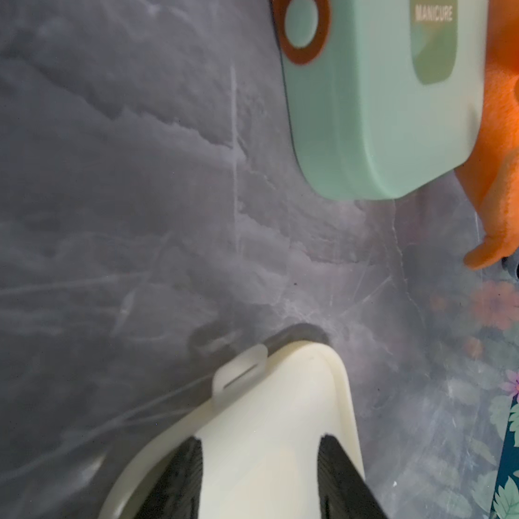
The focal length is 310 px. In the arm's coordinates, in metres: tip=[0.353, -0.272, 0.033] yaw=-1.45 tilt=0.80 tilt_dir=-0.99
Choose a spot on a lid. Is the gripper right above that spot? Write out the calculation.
Lid: at (287, 395)
Going straight down, the gripper lands at: (233, 425)
Error right in the image ≈ 0.026 m
Error up in the image ≈ 0.001 m
Image right, in the arm's axes = (cos(yaw), sin(yaw)) = (cos(-1.45), sin(-1.45)) = (0.121, -0.993)
Image up, in the arm's axes = (-sin(yaw), cos(yaw)) = (0.993, 0.121)
Move = error right × image right + error up × image up = 0.026 × (0.121, -0.993) + 0.001 × (0.993, 0.121) = (0.004, -0.026) m
Goal = tip + move = (0.353, -0.272) + (0.004, -0.026) = (0.357, -0.298) m
Distance to move = √(0.004² + (-0.026)²) = 0.026 m
Lined up (within 0.02 m)? 0.026 ≥ 0.02, so no
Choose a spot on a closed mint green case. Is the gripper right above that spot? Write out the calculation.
Closed mint green case: at (379, 97)
Going straight down, the gripper lands at: (233, 425)
Error right in the image ≈ 0.035 m
Error up in the image ≈ 0.098 m
Image right, in the arm's axes = (cos(yaw), sin(yaw)) = (cos(-1.45), sin(-1.45)) = (0.121, -0.993)
Image up, in the arm's axes = (-sin(yaw), cos(yaw)) = (0.993, 0.121)
Move = error right × image right + error up × image up = 0.035 × (0.121, -0.993) + 0.098 × (0.993, 0.121) = (0.102, -0.023) m
Goal = tip + move = (0.353, -0.272) + (0.102, -0.023) = (0.455, -0.295) m
Distance to move = √(0.102² + (-0.023)²) = 0.105 m
Lined up (within 0.02 m)? 0.105 ≥ 0.02, so no
